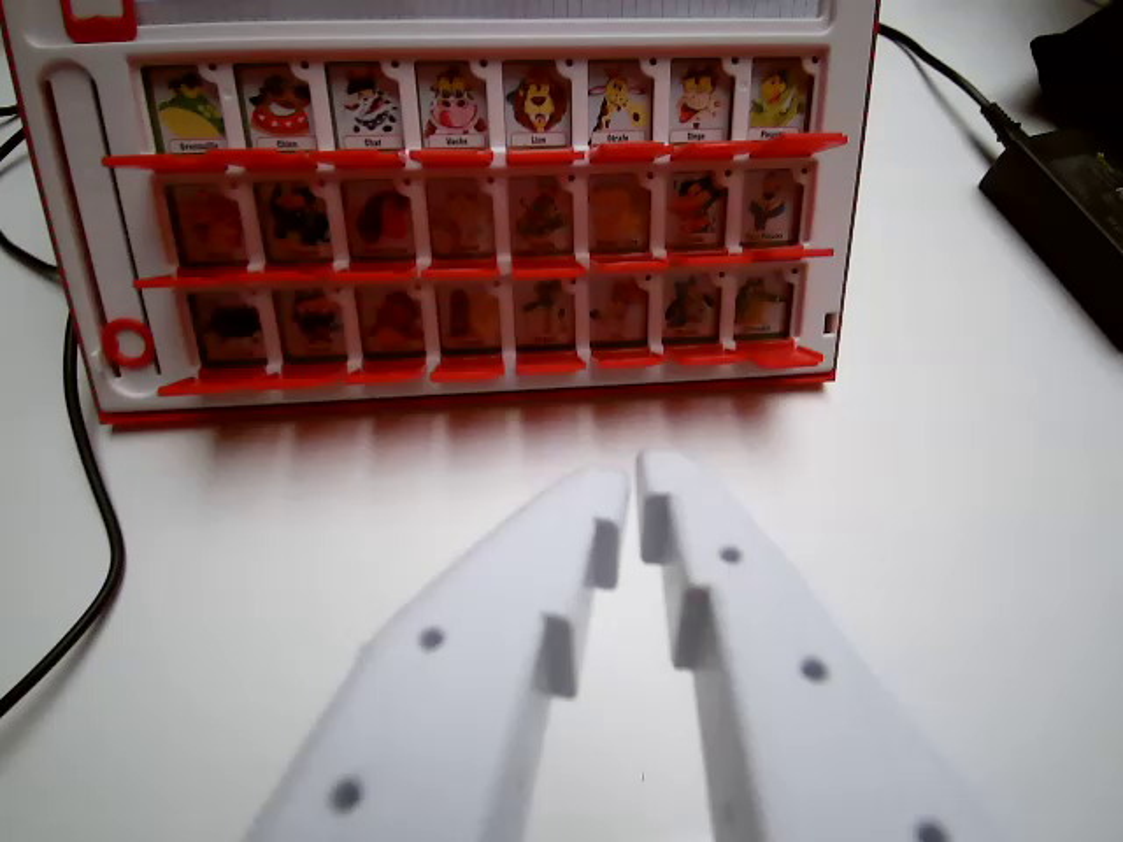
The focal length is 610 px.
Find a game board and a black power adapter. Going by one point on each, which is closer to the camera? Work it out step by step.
Game board: pixel (825, 211), depth ~ 24.7 cm
Black power adapter: pixel (1062, 193), depth ~ 30.3 cm
Comparison: 24.7 < 30.3
Closer to the camera: game board
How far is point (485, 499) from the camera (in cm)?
24.4
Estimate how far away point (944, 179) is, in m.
0.345
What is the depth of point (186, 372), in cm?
24.2
